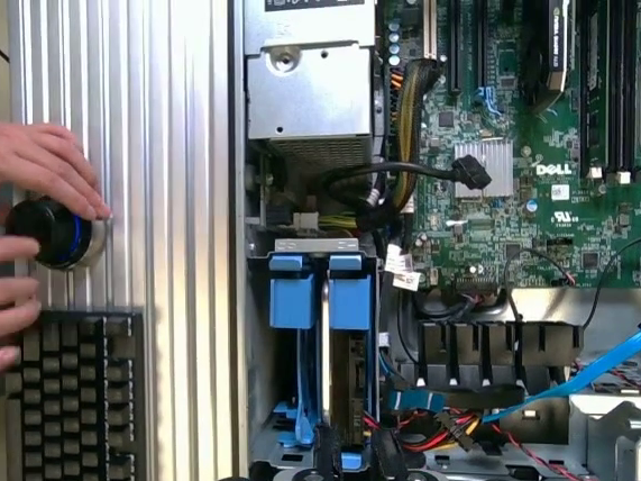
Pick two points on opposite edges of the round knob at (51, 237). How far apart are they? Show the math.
Physical size ≈ 5.4 cm
Opposite edges: (40, 263), (65, 208)
Size in pixels = √((65 - 40)² + (263 - 208)²) = 60 px
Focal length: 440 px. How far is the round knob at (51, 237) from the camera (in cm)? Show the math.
Distance = focal length × physical size / size in pixels = 440 × 5.4 / 60 = 39.6 cm
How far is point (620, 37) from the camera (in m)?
0.333
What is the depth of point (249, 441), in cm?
23.3
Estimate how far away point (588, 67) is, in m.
0.332
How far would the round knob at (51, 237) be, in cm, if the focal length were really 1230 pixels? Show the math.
Distance = focal length × physical size / size in pixels = 1230 × 5.4 / 60 = 110.7 cm
